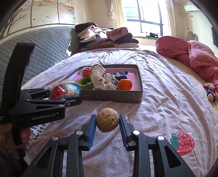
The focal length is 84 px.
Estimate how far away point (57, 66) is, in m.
0.656
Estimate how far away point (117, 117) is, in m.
0.110
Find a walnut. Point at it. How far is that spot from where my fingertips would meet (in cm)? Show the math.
Where the fingertips would meet: at (109, 118), depth ≈ 12.9 cm
Walnut: at (107, 120), depth ≈ 10.3 cm
Ahead = object depth - fingertip depth = 10.3 - 12.9 = -2.6 cm
Right of the fingertips ≈ -0.2 cm
Down from the fingertips ≈ -0.5 cm
Distance = sqrt(ahead^2 + right^2 + down^2) = sqrt((-2.6)^2 + (-0.2)^2 + (-0.5)^2) = 2.7 cm
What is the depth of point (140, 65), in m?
0.433
